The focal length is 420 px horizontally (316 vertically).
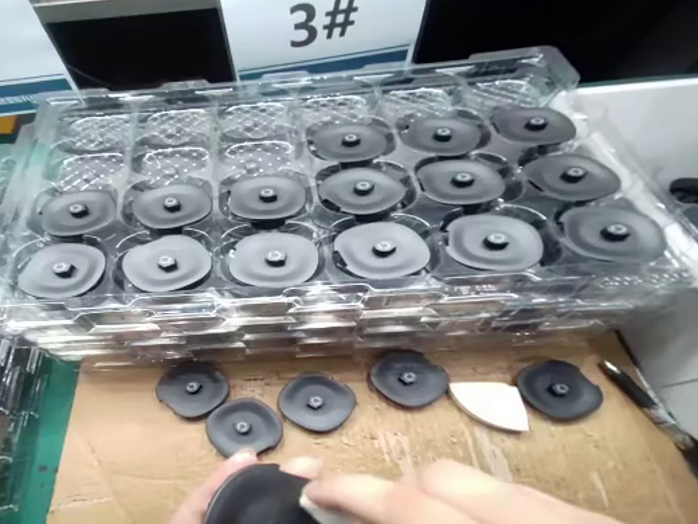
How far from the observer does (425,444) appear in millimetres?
344

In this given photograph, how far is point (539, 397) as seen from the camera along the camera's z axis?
37.4 cm

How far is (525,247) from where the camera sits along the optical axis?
0.32 metres

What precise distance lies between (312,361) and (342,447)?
0.325ft

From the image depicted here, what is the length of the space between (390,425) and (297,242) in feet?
0.72

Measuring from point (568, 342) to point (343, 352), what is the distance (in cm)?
20.7

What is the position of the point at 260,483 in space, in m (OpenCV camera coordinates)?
(-0.032, 0.111, 0.141)

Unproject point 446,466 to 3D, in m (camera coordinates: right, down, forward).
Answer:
(0.030, 0.084, 0.129)

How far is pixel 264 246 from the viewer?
29.5 centimetres

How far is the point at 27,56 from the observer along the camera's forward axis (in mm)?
450

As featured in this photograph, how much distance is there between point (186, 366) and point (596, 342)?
375 mm

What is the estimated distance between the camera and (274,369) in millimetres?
369

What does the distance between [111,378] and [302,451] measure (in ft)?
0.64

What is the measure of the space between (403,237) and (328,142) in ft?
0.46

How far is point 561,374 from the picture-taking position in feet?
1.30

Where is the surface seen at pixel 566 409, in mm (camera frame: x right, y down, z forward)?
(173, 161, 370)

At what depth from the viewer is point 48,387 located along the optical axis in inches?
12.64

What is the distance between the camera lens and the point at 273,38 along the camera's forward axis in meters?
0.51
